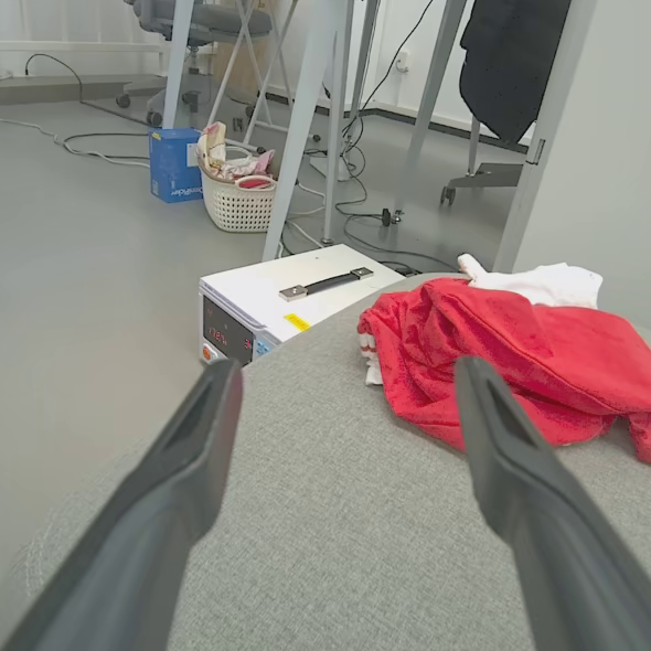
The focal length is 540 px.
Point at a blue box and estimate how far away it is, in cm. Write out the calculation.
Location: (177, 182)
Edge pixels: (172, 129), (177, 200)
Span in the image = sqrt((177 - 172)**2 + (200 - 129)**2) = 71 px
Physical span ~ 20.5 cm
Distance = focal length * physical span / span in the image = 540 * 20.5 / 71 = 155.9 cm
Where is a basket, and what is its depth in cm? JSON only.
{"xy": [241, 206], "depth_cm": 147.2}
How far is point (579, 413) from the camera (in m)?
0.325
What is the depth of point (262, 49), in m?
2.404
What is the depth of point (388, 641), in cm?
22.8
